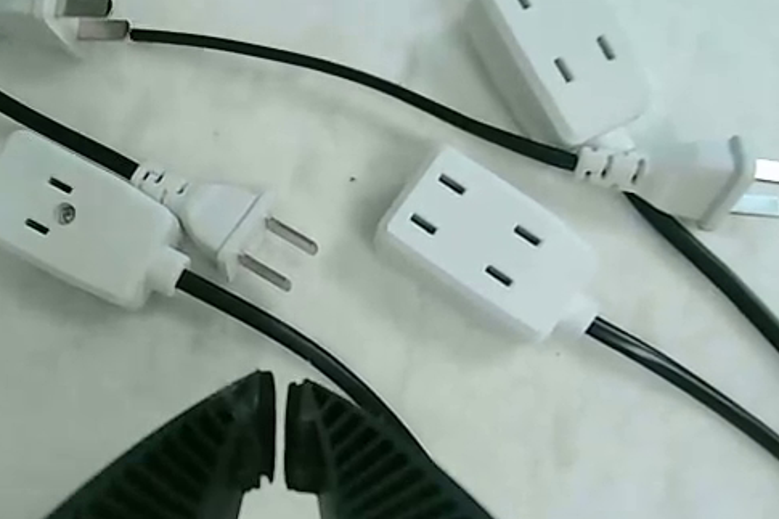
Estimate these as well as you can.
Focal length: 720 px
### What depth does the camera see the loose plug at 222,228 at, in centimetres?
19.2 centimetres

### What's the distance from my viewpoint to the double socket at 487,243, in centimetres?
17.7 centimetres

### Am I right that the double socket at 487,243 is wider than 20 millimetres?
Yep

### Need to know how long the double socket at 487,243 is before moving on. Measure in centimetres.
5.7 centimetres

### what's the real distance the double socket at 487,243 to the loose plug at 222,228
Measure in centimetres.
6.9 centimetres

